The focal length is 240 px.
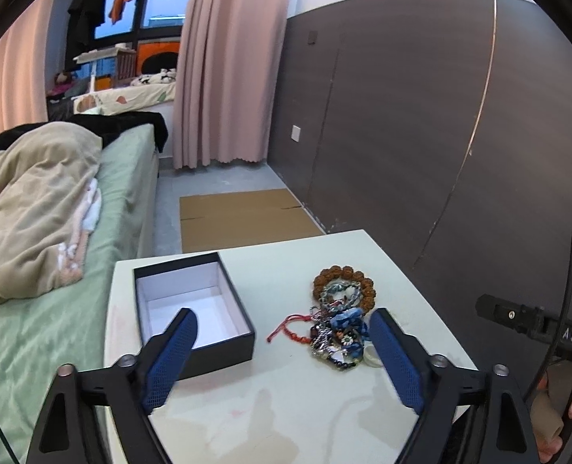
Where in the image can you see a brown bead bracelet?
(359, 277)

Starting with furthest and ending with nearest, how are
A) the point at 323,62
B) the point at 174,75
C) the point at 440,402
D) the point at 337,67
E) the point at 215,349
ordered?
the point at 174,75 > the point at 323,62 > the point at 337,67 > the point at 215,349 > the point at 440,402

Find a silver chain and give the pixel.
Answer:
(337, 291)

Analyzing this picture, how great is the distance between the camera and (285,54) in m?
1.335

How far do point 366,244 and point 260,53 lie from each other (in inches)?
57.71

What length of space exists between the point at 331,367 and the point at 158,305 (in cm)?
21.7

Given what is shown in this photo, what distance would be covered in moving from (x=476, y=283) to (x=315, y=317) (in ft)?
1.756

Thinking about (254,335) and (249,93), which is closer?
(254,335)

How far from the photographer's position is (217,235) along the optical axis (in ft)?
3.577

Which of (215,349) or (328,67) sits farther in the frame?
(328,67)

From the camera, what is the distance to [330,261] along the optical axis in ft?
1.234

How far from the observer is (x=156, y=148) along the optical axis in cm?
117.1

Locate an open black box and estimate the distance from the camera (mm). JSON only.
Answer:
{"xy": [241, 346], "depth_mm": 203}

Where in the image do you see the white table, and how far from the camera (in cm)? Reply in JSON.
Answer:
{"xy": [280, 403], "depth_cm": 19.4}

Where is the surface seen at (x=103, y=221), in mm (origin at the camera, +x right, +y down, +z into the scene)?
(-363, -25, 386)

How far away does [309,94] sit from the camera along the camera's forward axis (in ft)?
3.876

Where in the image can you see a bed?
[43, 246]

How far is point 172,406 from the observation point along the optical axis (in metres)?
0.169

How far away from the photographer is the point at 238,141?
63.82 inches

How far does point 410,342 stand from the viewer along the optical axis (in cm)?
7.6

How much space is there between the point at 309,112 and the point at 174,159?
3.007 ft

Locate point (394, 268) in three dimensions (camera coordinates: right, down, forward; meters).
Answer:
(0.181, 0.060, 0.376)

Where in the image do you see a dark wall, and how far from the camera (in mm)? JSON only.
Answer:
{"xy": [418, 127], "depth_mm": 634}
